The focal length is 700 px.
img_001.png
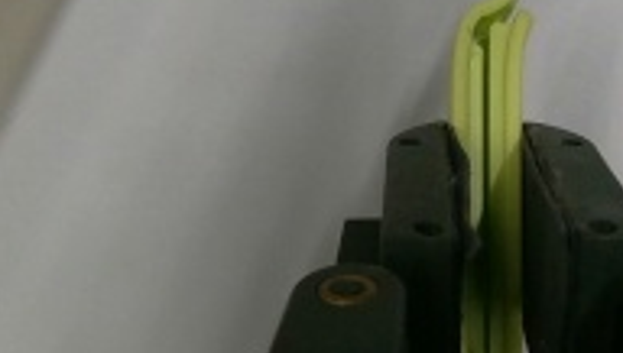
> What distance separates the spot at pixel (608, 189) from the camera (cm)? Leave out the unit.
8.0
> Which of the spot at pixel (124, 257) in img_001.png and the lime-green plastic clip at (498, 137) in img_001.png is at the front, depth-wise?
lime-green plastic clip at (498, 137) in img_001.png
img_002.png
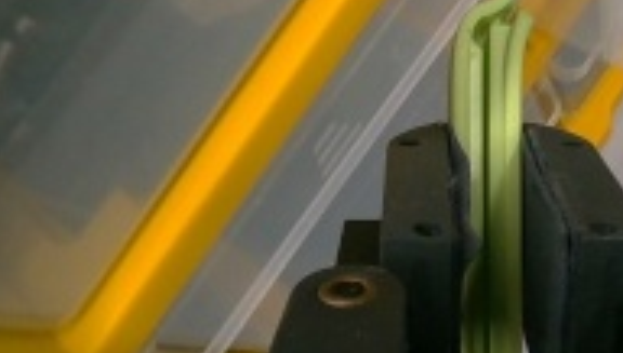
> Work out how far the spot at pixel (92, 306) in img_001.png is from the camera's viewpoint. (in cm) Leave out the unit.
14.8
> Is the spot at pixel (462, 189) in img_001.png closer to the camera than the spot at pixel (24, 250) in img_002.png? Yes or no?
Yes
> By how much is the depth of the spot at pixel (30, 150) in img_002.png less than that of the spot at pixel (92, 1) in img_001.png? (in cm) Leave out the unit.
3.9
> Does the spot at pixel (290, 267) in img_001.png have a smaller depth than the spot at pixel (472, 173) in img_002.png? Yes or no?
No
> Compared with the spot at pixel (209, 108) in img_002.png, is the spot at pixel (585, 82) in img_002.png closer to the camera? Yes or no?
No
